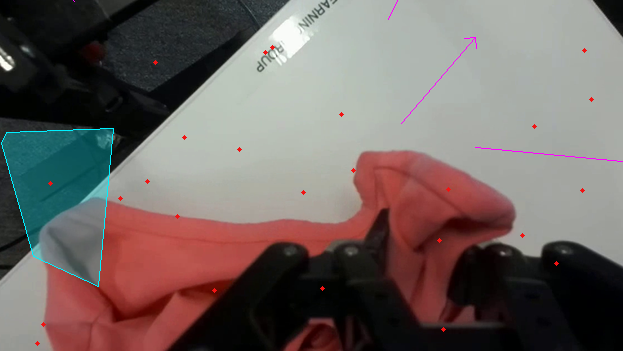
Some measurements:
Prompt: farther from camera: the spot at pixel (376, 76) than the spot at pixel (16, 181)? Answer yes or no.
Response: No.

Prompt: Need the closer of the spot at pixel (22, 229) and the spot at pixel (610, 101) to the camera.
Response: The spot at pixel (610, 101).

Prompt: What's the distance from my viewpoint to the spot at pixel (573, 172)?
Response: 28.3 centimeters.

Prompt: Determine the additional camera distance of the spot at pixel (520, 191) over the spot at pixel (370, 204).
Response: 9.6 centimeters.

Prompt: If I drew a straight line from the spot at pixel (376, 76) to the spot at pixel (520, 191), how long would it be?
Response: 13.0 centimeters.

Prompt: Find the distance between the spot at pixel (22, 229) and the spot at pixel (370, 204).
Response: 110.2 centimeters.

